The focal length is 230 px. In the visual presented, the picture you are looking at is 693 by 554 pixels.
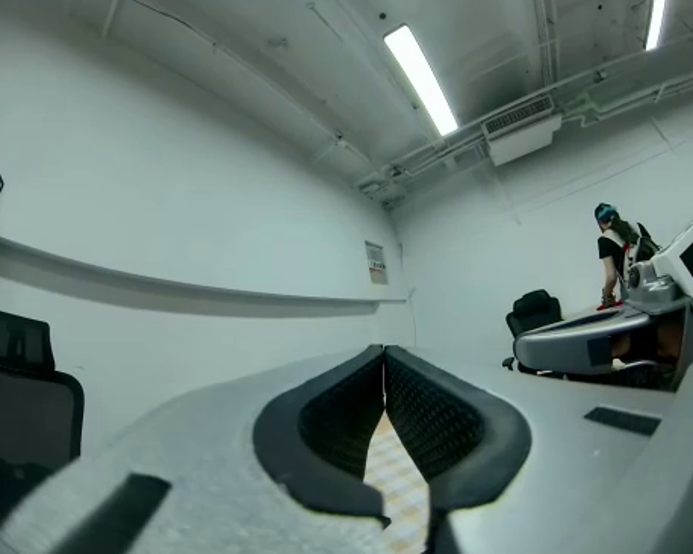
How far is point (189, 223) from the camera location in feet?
4.22

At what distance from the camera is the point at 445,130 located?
1.77 meters

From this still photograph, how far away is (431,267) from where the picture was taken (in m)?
3.04

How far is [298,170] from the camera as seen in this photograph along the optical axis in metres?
2.15

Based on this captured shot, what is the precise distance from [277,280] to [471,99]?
285.8 centimetres

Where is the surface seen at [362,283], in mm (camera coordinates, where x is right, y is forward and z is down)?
(171, 2515, 77)

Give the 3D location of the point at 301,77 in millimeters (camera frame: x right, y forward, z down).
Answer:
(-477, 1609, -1782)

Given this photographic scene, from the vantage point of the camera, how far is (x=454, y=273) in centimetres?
282.9

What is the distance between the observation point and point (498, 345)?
95.34 inches

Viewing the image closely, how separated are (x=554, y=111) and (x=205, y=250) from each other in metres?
3.74

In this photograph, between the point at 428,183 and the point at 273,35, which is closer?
the point at 273,35

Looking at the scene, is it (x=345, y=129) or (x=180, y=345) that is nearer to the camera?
(x=180, y=345)

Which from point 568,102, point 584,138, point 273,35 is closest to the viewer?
point 273,35

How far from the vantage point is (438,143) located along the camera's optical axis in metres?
2.31

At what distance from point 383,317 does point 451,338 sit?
37.05 inches

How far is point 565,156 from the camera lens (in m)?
1.86

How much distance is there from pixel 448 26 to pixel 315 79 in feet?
4.45

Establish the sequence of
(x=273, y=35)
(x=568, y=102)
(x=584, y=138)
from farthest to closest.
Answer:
1. (x=584, y=138)
2. (x=568, y=102)
3. (x=273, y=35)

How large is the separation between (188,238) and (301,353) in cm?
119.5

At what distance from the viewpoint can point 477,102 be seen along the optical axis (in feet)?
6.33

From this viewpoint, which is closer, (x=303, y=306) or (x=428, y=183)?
(x=303, y=306)

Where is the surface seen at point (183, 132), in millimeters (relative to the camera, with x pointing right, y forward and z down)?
(-1213, 1284, -964)

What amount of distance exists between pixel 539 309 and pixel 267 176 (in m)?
2.76
